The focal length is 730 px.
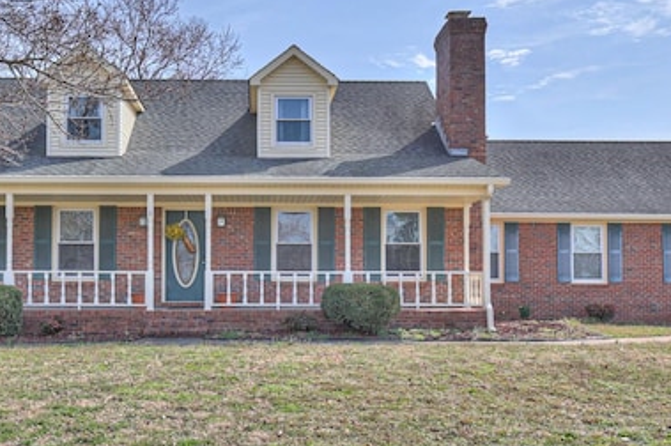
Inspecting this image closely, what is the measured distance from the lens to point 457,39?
50.8 ft

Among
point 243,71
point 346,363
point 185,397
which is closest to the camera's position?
point 185,397

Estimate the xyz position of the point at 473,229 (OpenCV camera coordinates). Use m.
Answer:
(2.96, 0.14, 15.87)

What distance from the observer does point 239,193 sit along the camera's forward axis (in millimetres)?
14029

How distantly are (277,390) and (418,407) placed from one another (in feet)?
4.79

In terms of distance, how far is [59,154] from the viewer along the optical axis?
14.7 metres

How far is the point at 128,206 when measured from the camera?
590 inches

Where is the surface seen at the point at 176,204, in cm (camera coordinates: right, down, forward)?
(-330, -38, 1497)

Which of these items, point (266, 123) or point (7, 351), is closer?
point (7, 351)

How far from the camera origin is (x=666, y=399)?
24.4 feet

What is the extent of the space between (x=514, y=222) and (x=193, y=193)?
7.76m

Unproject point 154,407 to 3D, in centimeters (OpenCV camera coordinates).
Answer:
(-165, 169, 658)

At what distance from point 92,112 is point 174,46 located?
31.5 ft

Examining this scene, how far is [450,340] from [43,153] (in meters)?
8.96

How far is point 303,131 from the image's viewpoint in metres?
15.2

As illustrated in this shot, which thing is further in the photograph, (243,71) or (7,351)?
(243,71)

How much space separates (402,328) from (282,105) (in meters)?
5.32

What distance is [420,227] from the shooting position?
15.5 metres

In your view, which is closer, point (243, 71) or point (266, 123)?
point (266, 123)

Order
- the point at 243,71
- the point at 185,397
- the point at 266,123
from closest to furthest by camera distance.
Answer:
the point at 185,397 → the point at 266,123 → the point at 243,71

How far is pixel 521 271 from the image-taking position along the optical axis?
17463 millimetres

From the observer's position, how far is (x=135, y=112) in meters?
16.3

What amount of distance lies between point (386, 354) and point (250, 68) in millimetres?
17780
